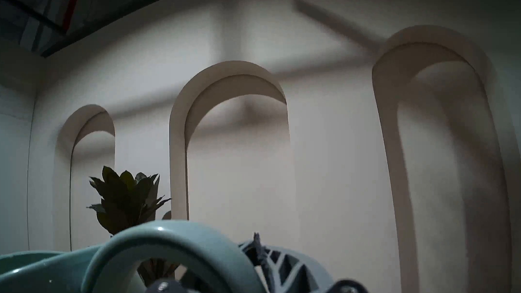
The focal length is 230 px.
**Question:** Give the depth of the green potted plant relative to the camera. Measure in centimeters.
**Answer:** I'd estimate 129.4 cm.

